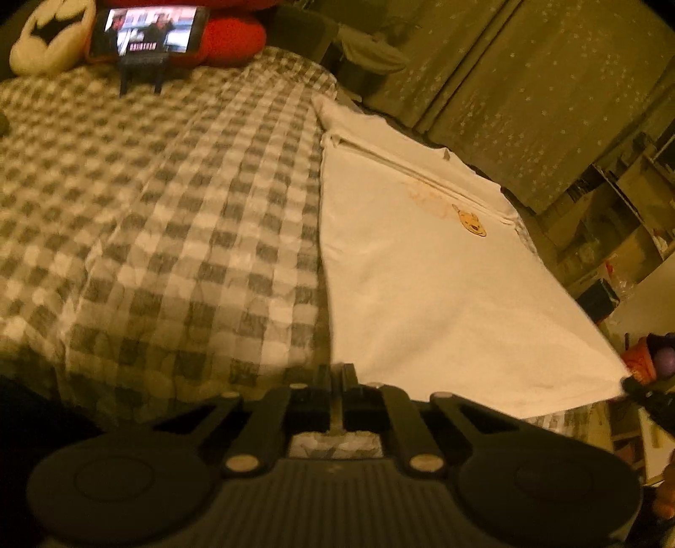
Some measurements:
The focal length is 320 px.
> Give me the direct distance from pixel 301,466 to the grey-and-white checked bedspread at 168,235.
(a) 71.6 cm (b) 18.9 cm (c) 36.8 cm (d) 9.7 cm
b
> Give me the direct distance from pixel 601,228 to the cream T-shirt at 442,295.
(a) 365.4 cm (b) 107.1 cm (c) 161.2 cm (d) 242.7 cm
d
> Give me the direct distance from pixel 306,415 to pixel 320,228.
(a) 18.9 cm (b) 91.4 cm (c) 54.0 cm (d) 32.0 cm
a
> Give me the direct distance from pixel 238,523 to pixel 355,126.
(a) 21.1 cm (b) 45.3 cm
b
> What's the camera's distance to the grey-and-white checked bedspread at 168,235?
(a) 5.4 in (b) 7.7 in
b
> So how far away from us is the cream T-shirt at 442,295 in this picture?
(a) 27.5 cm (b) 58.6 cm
a
